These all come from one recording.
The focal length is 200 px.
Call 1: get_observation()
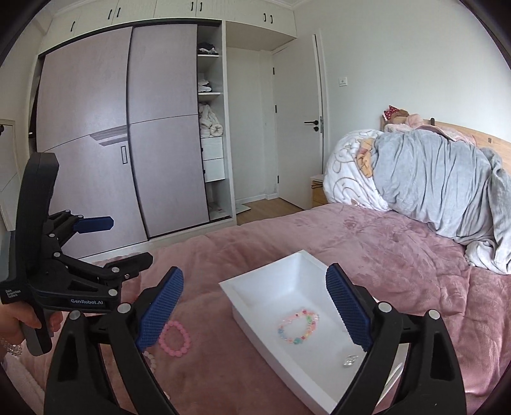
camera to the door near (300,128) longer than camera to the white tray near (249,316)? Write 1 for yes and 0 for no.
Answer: 1
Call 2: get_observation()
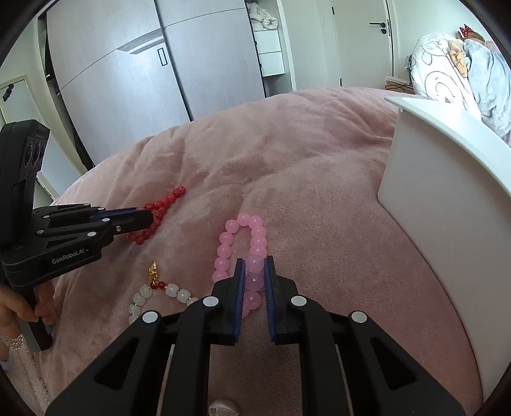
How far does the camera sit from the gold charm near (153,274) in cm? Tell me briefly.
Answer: The gold charm near (153,274) sits about 13.7 centimeters away.
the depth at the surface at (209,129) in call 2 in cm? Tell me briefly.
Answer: Around 28.5 centimeters.
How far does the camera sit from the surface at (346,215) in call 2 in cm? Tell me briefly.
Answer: Estimated at 15.1 centimeters.
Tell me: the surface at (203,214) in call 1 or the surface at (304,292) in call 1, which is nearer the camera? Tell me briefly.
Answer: The surface at (304,292) in call 1 is in front.
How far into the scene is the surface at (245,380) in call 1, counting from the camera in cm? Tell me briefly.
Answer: 21.5 centimeters.
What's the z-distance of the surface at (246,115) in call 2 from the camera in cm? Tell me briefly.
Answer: Depth: 28.7 centimeters.
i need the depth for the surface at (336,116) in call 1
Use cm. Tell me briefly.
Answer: Depth: 155.3 centimeters.
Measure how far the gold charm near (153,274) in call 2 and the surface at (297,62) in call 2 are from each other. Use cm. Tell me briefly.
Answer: Around 228.7 centimeters.
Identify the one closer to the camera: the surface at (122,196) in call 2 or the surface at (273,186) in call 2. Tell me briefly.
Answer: The surface at (273,186) in call 2 is closest.
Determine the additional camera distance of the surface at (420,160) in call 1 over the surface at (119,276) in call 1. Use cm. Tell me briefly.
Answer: The surface at (420,160) in call 1 is farther by 44.6 centimeters.
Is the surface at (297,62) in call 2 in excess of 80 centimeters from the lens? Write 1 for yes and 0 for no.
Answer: 1
